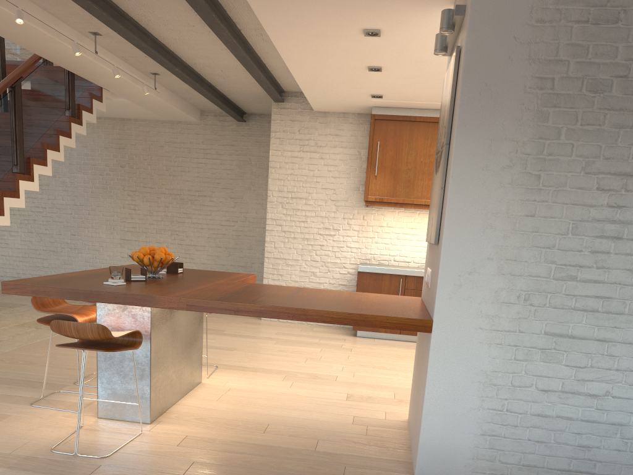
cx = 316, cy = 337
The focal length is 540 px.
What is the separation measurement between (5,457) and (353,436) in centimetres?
207

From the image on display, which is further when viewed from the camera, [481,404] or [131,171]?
[131,171]

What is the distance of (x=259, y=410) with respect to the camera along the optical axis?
3993 mm

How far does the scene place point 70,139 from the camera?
6.53 metres

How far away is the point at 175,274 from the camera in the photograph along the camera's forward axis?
417 cm

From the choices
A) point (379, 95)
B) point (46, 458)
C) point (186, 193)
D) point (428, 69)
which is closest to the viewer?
point (46, 458)

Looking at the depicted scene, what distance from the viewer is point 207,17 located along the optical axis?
4225mm

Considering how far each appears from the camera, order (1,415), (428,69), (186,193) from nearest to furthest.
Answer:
(1,415), (428,69), (186,193)

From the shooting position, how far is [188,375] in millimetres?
4236

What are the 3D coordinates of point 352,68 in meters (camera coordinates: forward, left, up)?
(5.01, -0.33, 2.50)

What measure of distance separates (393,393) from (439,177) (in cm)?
215

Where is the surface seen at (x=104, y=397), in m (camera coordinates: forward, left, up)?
(3.59, 1.41, -0.40)

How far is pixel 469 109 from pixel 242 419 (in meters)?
2.41

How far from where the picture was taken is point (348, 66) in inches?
195

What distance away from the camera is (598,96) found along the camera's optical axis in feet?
8.44

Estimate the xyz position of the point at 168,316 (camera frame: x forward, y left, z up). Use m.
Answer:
(3.71, 1.02, 0.15)

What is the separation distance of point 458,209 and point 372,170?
4.13 m

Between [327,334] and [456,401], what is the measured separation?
4.06 metres

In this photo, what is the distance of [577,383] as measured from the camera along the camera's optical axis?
2.85 metres

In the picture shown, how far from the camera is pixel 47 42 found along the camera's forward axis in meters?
5.04

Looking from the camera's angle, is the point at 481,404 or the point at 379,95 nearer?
the point at 481,404

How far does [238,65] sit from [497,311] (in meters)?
4.64

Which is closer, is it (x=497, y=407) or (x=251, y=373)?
(x=497, y=407)
